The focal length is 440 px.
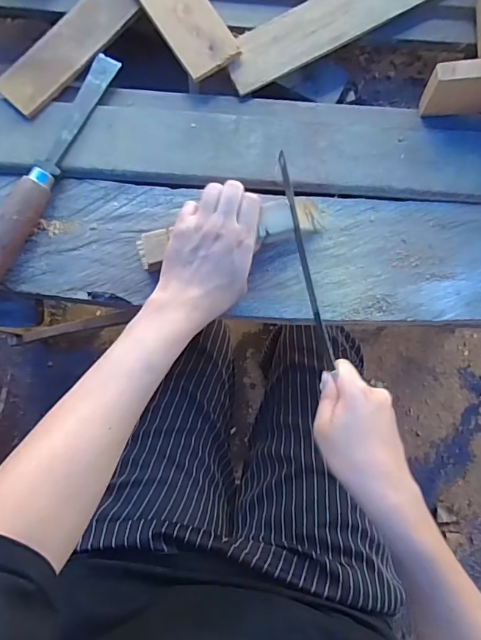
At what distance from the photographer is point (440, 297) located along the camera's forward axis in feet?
1.447

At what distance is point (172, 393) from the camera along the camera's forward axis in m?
0.525

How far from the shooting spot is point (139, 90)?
44.9 cm

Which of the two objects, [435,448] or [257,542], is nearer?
[257,542]

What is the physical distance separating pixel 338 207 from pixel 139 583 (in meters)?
0.404

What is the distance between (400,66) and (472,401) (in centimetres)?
87.1

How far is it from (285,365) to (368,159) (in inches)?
10.21

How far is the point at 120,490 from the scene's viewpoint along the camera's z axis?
0.455 m

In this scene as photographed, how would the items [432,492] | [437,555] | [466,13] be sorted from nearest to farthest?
[437,555], [466,13], [432,492]

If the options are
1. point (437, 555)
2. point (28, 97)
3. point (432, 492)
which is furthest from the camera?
point (432, 492)

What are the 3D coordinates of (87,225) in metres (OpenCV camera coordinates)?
(-0.148, -0.090, 0.431)

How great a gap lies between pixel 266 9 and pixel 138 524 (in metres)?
0.532

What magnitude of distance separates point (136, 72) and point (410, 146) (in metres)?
0.283

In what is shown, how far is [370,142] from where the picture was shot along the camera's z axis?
1.441ft

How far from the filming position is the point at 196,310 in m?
0.359

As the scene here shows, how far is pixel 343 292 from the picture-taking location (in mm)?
435

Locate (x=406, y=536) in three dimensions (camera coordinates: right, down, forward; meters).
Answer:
(0.119, 0.156, 0.314)

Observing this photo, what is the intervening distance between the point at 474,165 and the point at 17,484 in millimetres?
477

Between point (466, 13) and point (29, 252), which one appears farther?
point (466, 13)

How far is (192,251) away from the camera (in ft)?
1.223

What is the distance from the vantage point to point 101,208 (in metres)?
0.432

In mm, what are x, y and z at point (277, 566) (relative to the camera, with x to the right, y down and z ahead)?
(35, 239, 423)

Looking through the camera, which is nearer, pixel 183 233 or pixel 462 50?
pixel 183 233
